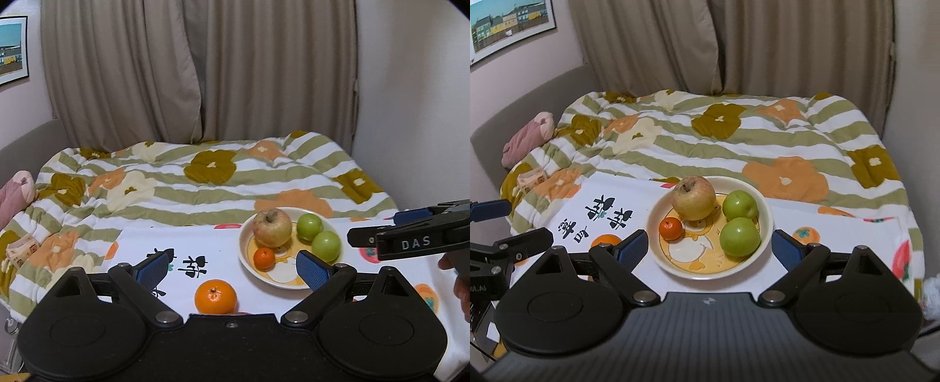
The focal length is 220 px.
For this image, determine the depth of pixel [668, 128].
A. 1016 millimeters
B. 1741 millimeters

A

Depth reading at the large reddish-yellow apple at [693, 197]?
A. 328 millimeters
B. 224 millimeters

A

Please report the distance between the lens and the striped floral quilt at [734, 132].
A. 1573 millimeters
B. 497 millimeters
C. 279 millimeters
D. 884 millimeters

D

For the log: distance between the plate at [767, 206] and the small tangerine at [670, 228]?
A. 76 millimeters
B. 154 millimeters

B

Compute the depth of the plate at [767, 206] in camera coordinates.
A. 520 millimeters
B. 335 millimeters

B

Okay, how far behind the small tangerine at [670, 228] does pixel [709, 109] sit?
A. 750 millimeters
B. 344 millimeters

A

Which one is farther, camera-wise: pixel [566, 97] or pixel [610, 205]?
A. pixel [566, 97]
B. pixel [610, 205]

A

